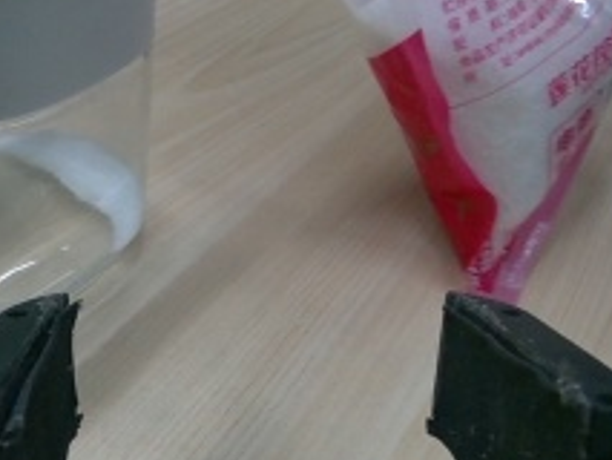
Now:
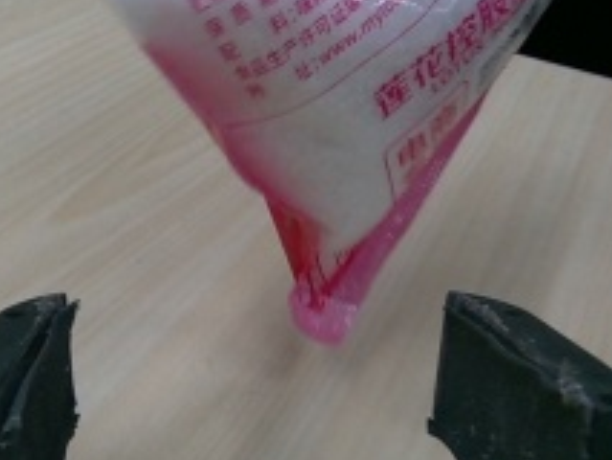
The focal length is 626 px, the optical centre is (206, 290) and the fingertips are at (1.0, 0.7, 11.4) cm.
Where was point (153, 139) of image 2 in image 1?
[273, 28]
